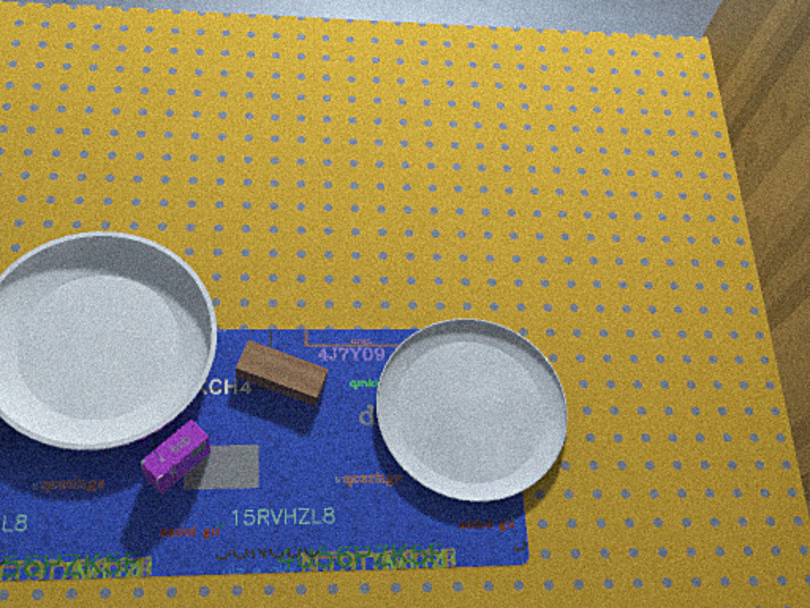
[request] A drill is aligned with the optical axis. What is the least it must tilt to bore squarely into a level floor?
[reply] Roughly 27°.
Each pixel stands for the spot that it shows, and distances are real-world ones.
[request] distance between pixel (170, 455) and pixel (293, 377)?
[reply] Roughly 13cm.
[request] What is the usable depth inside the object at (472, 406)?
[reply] Roughly 1cm.
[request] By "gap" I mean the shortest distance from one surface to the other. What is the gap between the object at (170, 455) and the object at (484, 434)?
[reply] Roughly 14cm.
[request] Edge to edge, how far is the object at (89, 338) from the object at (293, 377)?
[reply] Roughly 2cm.
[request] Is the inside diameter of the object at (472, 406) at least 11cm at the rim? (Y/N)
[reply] Y.
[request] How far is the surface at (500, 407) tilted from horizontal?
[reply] Roughly 0°.
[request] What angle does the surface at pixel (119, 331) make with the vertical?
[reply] Roughly 90°.
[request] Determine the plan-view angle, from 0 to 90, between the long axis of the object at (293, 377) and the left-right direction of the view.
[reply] Roughly 19°.
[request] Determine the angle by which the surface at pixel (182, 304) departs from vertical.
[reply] Roughly 68°.
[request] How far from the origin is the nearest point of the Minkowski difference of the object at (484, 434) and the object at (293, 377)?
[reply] Roughly 5cm.
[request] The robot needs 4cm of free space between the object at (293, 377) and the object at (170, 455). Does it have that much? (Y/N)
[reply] Y.
